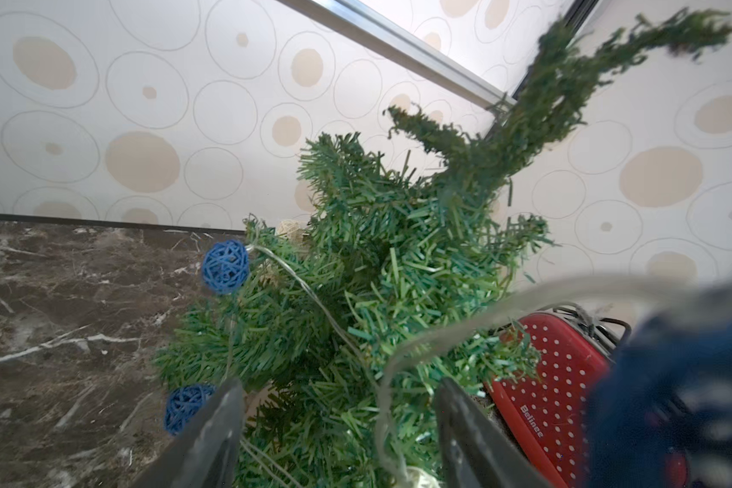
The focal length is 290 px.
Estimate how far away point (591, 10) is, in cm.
62.4
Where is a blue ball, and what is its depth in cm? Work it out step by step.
Location: (226, 265)
Edge pixels: (219, 242), (231, 292)
Size in the image = sqrt((231 - 219)^2 + (292 - 242)^2) = 51 px
Real size: about 2.8 cm
Depth = focal length * real size / size in the image = 290 * 2.8 / 51 = 15.9 cm
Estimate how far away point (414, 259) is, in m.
0.151
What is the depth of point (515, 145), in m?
0.137
